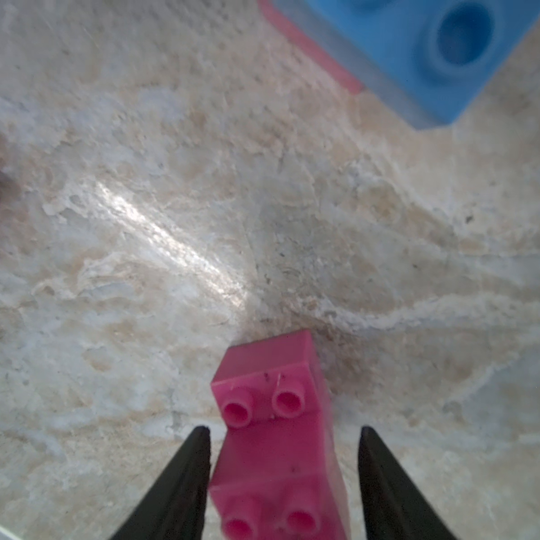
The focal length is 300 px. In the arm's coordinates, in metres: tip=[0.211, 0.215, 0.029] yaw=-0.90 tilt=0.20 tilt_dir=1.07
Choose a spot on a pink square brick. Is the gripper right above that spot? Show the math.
Pink square brick: pixel (276, 484)
Spot straight below the gripper: (291, 443)
Offset right in the picture ≈ -0.003 m
Offset up in the picture ≈ 0.005 m, ignoring height (the point only appears below the landing spot because of the viewpoint)
Picture right, in the arm's axes = (cos(yaw), sin(yaw)) = (cos(-0.90), sin(-0.90)) = (0.622, -0.783)
Picture up, in the arm's axes = (-sin(yaw), cos(yaw)) = (0.783, 0.622)
Move = offset right * picture right + offset up * picture up = -0.003 * (0.622, -0.783) + 0.005 * (0.783, 0.622) = (0.002, 0.005) m
Target = tip + move = (0.211, 0.215) + (0.002, 0.005) = (0.213, 0.220) m
Distance to move = sqrt(0.002^2 + 0.005^2) = 0.005 m
Lined up (within 0.02 m)? 0.005 < 0.02, so yes
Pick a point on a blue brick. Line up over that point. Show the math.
Blue brick: pixel (423, 51)
Spot straight below the gripper: (291, 443)
Offset right in the picture ≈ 0.022 m
Offset up in the picture ≈ 0.092 m
Picture right, in the arm's axes = (cos(yaw), sin(yaw)) = (cos(-0.90), sin(-0.90)) = (0.622, -0.783)
Picture up, in the arm's axes = (-sin(yaw), cos(yaw)) = (0.783, 0.622)
Move = offset right * picture right + offset up * picture up = 0.022 * (0.622, -0.783) + 0.092 * (0.783, 0.622) = (0.086, 0.040) m
Target = tip + move = (0.211, 0.215) + (0.086, 0.040) = (0.297, 0.255) m
Distance to move = sqrt(0.086^2 + 0.040^2) = 0.095 m
Lined up before the move (within 0.02 m)? 0.095 >= 0.02, so no
